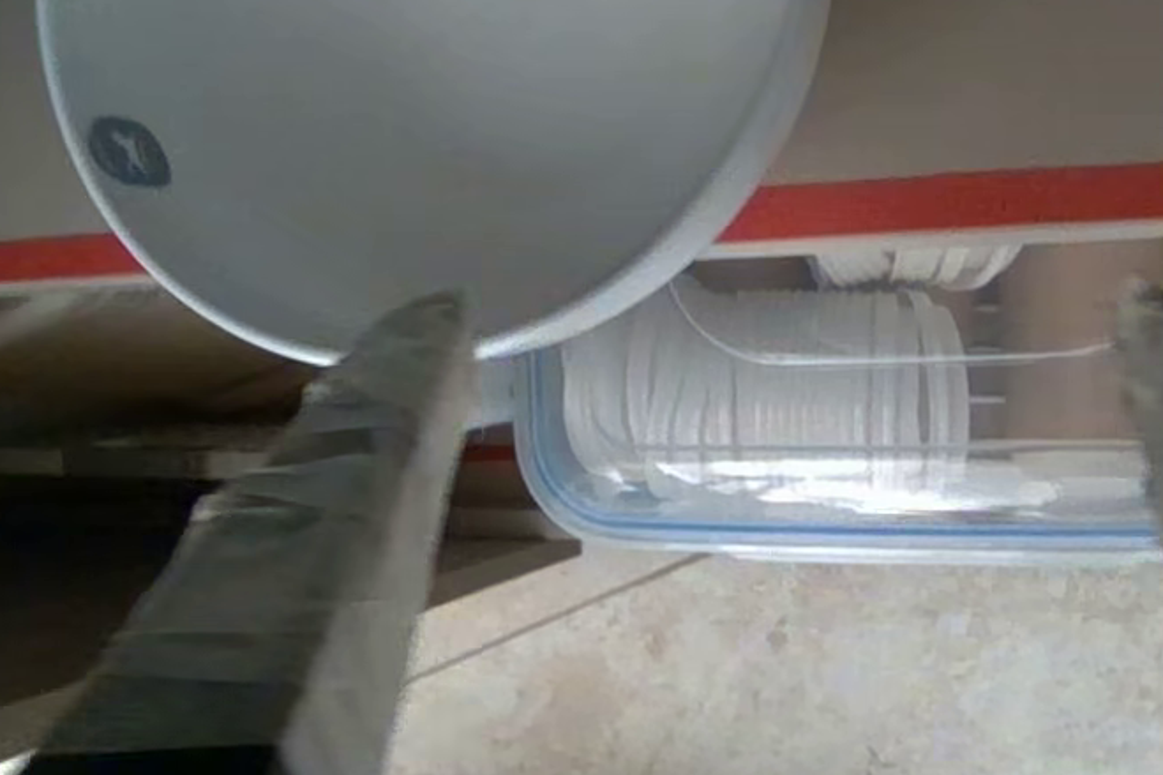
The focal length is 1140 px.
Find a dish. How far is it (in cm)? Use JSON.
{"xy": [426, 45], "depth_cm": 19.9}
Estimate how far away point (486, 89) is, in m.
0.20
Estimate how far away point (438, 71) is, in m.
0.20
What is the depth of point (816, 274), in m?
0.41
